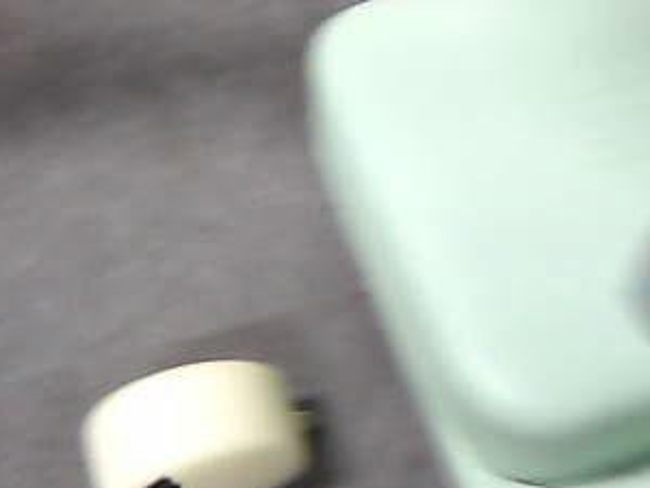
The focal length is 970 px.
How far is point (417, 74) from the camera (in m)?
0.30
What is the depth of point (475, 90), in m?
0.30
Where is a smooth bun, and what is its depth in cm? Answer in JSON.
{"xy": [193, 437], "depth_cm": 28.6}
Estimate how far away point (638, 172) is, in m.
0.28
